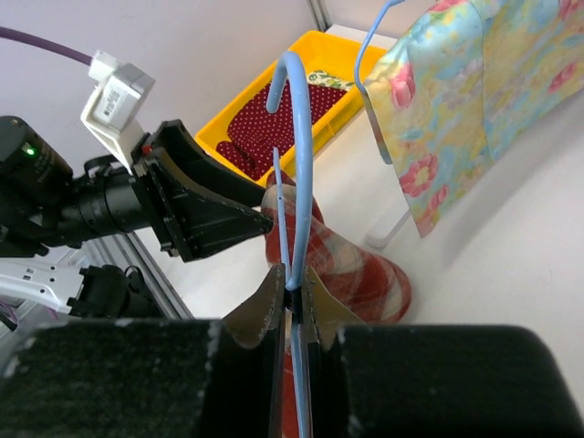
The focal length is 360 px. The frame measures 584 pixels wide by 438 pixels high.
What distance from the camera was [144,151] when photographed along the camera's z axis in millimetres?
288

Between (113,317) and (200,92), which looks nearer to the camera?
(113,317)

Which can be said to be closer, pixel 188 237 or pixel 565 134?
pixel 188 237

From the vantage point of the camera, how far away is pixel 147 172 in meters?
0.280

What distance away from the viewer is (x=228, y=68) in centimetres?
85.8

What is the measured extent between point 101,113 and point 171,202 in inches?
3.21

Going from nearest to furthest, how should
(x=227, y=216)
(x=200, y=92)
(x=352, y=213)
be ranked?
(x=227, y=216)
(x=352, y=213)
(x=200, y=92)

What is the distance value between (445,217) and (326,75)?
45.2cm

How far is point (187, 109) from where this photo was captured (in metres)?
0.843

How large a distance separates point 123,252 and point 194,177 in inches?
19.75

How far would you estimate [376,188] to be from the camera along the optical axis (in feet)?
2.003

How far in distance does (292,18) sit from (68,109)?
57.5 cm

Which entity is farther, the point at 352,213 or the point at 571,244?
the point at 352,213

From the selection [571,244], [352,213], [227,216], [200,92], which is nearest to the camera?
[227,216]

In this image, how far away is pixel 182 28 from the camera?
74.3cm

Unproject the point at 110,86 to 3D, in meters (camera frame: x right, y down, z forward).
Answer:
(-0.126, -0.092, 0.248)

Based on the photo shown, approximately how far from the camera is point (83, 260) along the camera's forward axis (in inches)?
31.18

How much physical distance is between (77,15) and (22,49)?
0.352ft

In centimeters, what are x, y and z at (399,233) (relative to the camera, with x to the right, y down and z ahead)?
(17.3, 2.6, 55.5)

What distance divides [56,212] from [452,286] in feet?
1.556

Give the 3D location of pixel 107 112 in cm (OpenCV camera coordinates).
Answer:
(-13.2, -7.5, 25.5)

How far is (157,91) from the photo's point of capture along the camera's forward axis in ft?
2.535

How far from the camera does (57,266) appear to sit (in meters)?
0.517
